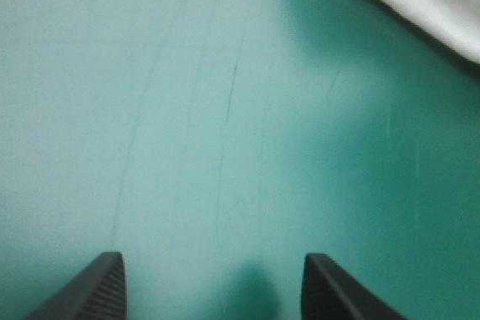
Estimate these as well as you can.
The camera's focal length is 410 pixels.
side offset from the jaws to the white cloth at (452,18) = 4.0 inches to the right
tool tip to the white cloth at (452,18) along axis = 3.4 inches
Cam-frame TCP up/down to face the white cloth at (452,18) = up
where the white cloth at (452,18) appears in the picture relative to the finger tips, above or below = above
